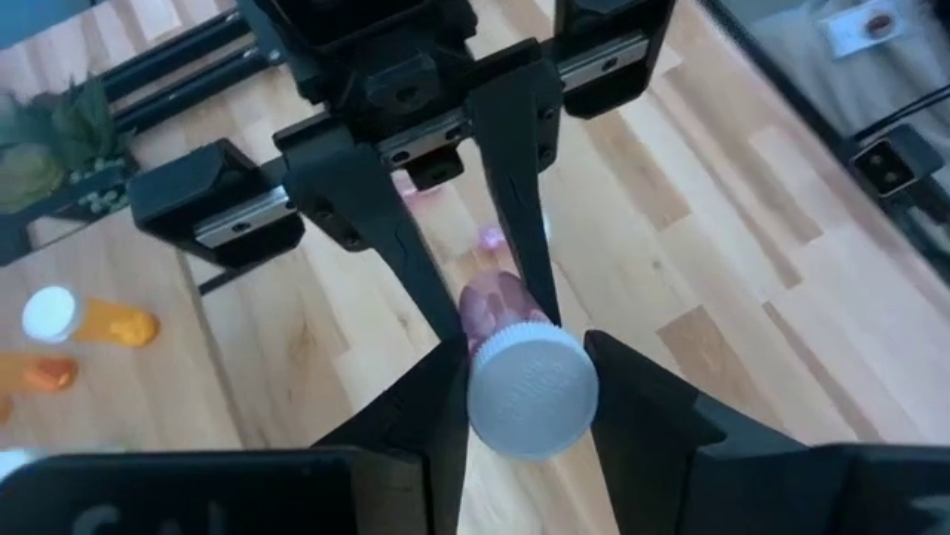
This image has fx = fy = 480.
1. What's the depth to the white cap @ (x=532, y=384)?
about 8.9 centimetres
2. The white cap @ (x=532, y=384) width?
about 2.5 centimetres
